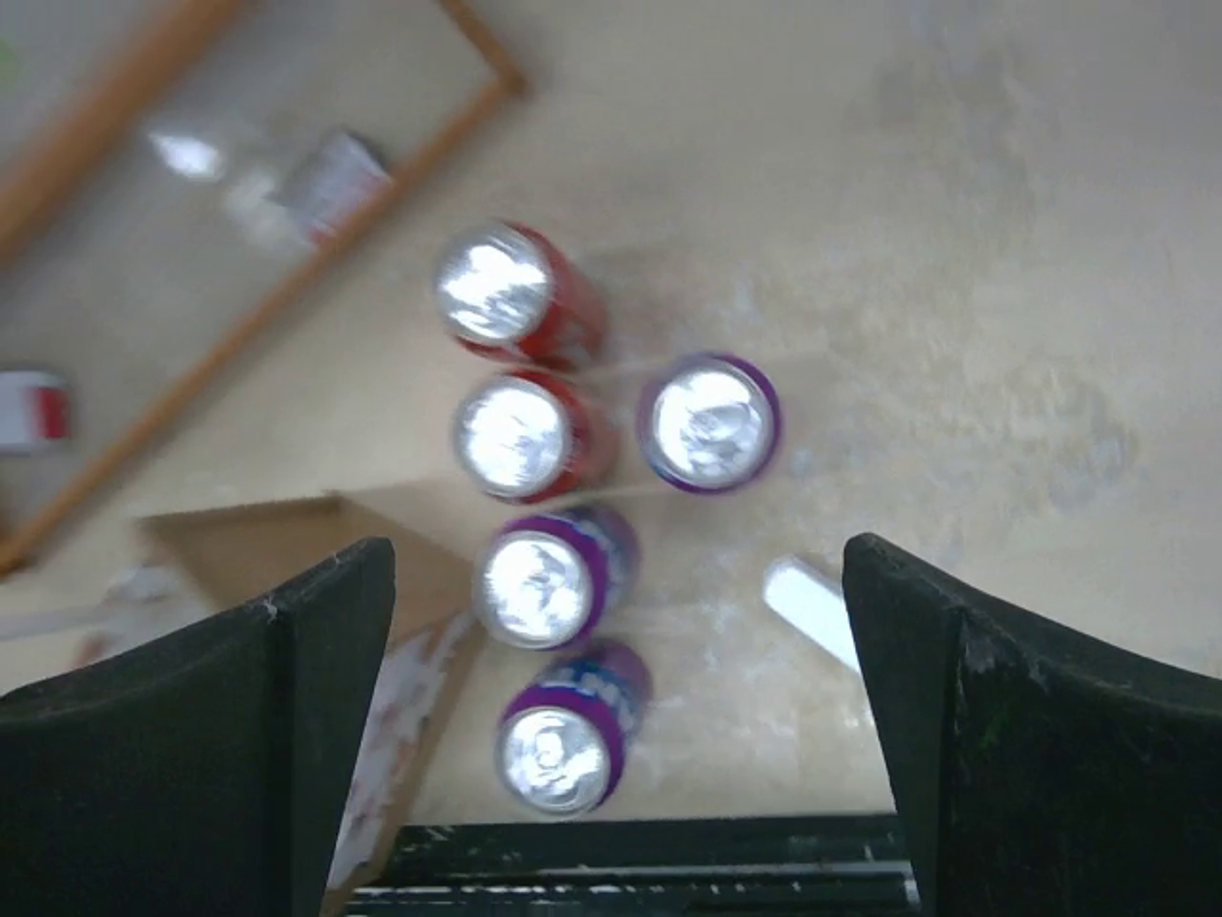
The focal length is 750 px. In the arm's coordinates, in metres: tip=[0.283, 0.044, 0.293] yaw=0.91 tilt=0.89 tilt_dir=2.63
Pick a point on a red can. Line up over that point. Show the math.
Red can: pixel (516, 304)
Where the gripper would land: (697, 497)
Gap right in the image: about -0.082 m
Gap up in the image: about 0.087 m
Image right, in the arm's axes = (cos(yaw), sin(yaw)) = (cos(0.91), sin(0.91)) = (0.614, 0.790)
Image up, in the arm's axes = (-sin(yaw), cos(yaw)) = (-0.790, 0.614)
Move = gap right * image right + gap up * image up = -0.082 * (0.614, 0.790) + 0.087 * (-0.790, 0.614) = (-0.119, -0.011) m
New position = tip + move = (0.283, 0.044) + (-0.119, -0.011) = (0.164, 0.033) m
Length of the move = sqrt((-0.119)^2 + (-0.011)^2) = 0.120 m
Already lined up (within 0.02 m)? 0.120 >= 0.02, so no
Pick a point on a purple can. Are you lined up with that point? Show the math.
Purple can: pixel (566, 734)
Where the gripper would land: (697, 497)
Gap right in the image: about -0.061 m
Gap up in the image: about -0.109 m
Image right, in the arm's axes = (cos(yaw), sin(yaw)) = (cos(0.91), sin(0.91)) = (0.614, 0.790)
Image up, in the arm's axes = (-sin(yaw), cos(yaw)) = (-0.790, 0.614)
Move = gap right * image right + gap up * image up = -0.061 * (0.614, 0.790) + (-0.109) * (-0.790, 0.614) = (0.049, -0.115) m
New position = tip + move = (0.283, 0.044) + (0.049, -0.115) = (0.332, -0.071) m
Length of the move = sqrt(0.049^2 + (-0.115)^2) = 0.125 m
Lined up (within 0.02 m)? 0.125 >= 0.02, so no
